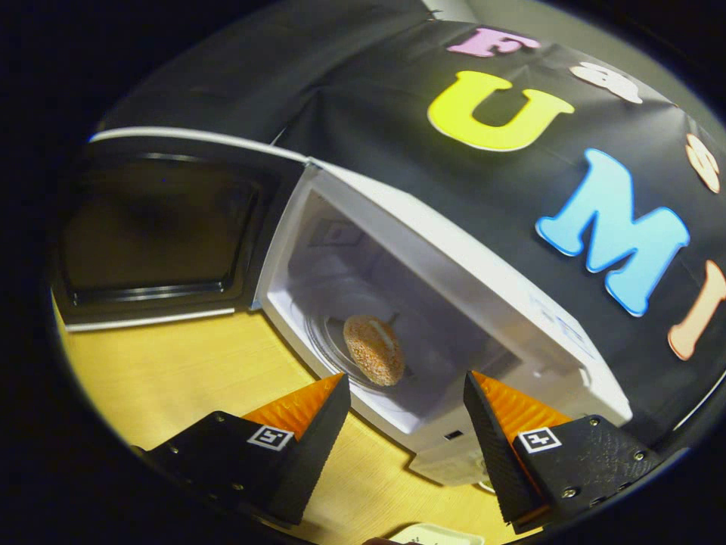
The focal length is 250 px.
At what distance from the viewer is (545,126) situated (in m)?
0.310

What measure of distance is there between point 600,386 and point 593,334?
0.375 metres

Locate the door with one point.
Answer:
(151,235)

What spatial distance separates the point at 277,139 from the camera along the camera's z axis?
56.2 centimetres

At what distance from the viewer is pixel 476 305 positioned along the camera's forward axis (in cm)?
15.3

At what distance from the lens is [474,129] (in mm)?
388

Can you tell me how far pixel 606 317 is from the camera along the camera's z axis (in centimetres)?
28.9

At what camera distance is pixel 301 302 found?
0.347 m

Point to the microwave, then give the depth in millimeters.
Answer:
(469,280), 155 millimeters

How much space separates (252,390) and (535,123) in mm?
713

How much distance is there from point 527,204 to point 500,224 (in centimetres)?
7.5

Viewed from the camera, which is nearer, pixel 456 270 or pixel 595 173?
pixel 456 270

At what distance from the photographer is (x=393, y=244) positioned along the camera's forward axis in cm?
19.3

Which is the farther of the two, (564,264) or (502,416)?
(564,264)

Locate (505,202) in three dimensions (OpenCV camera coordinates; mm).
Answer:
(273, -161, 397)

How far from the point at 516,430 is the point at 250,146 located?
28.9cm

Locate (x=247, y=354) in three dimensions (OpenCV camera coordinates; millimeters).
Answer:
(-157, 118, 278)

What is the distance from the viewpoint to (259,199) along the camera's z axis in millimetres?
236
